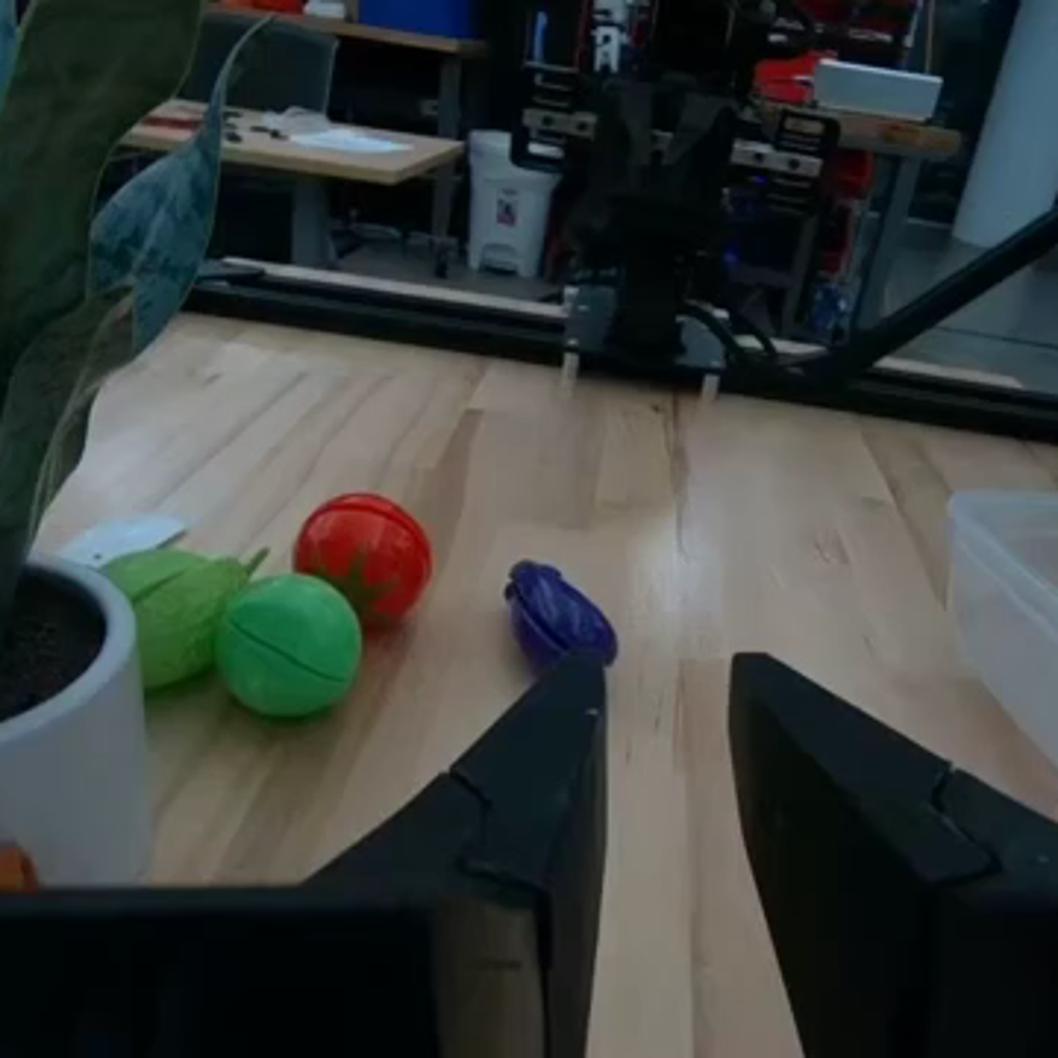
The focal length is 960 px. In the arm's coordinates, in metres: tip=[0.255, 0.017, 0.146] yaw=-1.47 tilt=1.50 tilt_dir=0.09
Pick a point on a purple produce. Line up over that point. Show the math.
Purple produce: pixel (556, 615)
Spot straight below the gripper: below the image
Gap right in the image: about -0.004 m
Gap up in the image: about 0.234 m
Image right, in the arm's axes = (cos(yaw), sin(yaw)) = (cos(-1.47), sin(-1.47)) = (0.101, -0.995)
Image up, in the arm's axes = (-sin(yaw), cos(yaw)) = (0.995, 0.101)
Move = gap right * image right + gap up * image up = -0.004 * (0.101, -0.995) + 0.234 * (0.995, 0.101) = (0.232, 0.028) m
Target = tip + move = (0.255, 0.017) + (0.232, 0.028) = (0.487, 0.045) m
Distance to move = sqrt(0.232^2 + 0.028^2) = 0.234 m
Lined up before moving (within 0.02 m)? 0.234 >= 0.02, so no
